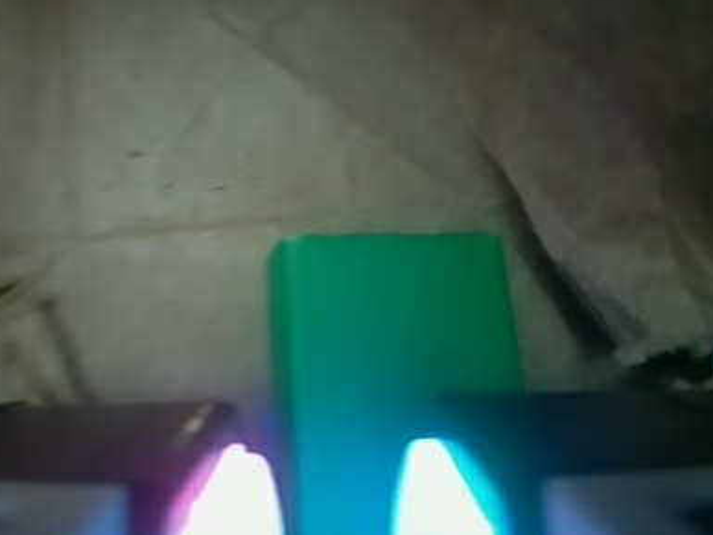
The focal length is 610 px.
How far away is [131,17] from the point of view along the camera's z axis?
0.087 meters

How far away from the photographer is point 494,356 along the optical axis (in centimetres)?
8.1

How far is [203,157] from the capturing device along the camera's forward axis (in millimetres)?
88

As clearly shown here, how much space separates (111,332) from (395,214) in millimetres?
45

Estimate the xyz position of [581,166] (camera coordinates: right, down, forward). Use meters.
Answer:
(0.031, -0.014, 0.085)

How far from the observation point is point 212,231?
0.087m

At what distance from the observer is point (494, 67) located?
0.088 metres

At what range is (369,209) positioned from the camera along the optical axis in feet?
0.310

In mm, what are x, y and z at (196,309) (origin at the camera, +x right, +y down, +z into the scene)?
(-22, 6, 85)

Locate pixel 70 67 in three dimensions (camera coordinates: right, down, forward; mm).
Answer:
(-42, -29, 84)

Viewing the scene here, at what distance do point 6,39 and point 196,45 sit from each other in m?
0.027

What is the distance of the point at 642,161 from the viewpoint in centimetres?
8.2

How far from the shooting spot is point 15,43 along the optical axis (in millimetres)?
81

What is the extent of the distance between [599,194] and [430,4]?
0.036 metres

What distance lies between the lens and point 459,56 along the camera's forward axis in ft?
0.294

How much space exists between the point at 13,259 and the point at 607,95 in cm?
8.3

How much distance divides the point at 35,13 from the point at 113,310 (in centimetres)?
4.5
